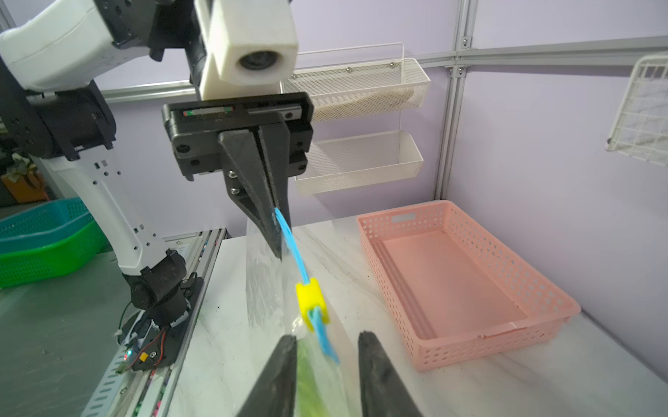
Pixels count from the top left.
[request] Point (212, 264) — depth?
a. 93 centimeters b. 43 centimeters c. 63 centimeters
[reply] c.
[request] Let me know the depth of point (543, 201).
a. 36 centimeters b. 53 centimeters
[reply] b.
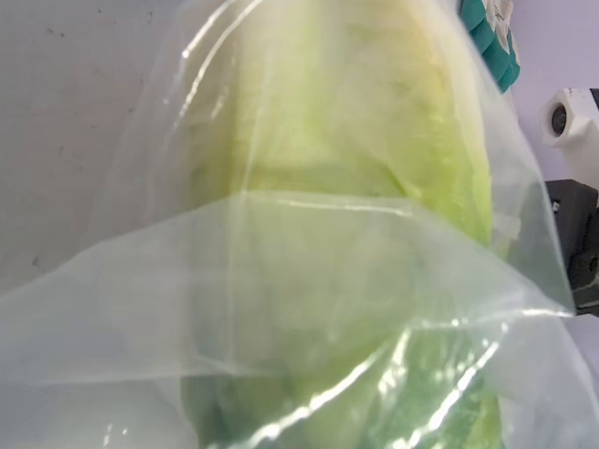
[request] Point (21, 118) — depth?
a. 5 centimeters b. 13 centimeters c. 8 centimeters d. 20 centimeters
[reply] b.
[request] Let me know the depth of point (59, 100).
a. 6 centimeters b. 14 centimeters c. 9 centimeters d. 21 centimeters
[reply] b.
